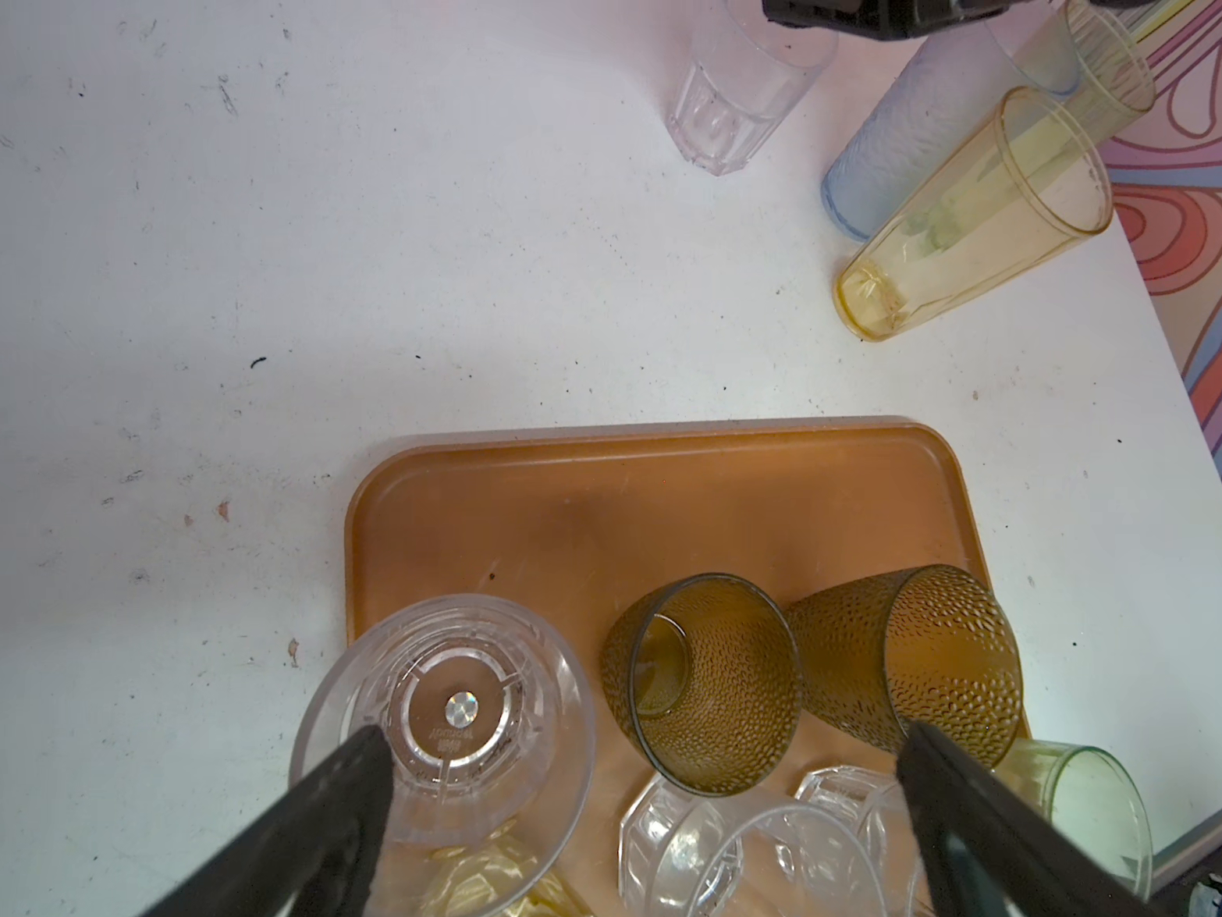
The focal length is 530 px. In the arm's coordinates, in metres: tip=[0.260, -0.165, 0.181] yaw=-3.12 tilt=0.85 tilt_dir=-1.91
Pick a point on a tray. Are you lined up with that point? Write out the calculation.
Tray: at (559, 524)
Where the gripper would land if it went straight down: (508, 690)
Offset right in the image ≈ 0.021 m
Offset up in the image ≈ 0.073 m
Image right, in the arm's axes = (cos(yaw), sin(yaw)) = (cos(-3.12), sin(-3.12)) = (-1.000, -0.022)
Image up, in the arm's axes = (-sin(yaw), cos(yaw)) = (0.022, -1.000)
Move = offset right * image right + offset up * image up = 0.021 * (-1.000, -0.022) + 0.073 * (0.022, -1.000) = (-0.019, -0.073) m
Target = tip + move = (0.260, -0.165) + (-0.019, -0.073) = (0.241, -0.238) m
Distance to move = sqrt((-0.019)^2 + (-0.073)^2) = 0.075 m
Lined up (within 0.02 m)? 0.075 >= 0.02, so no
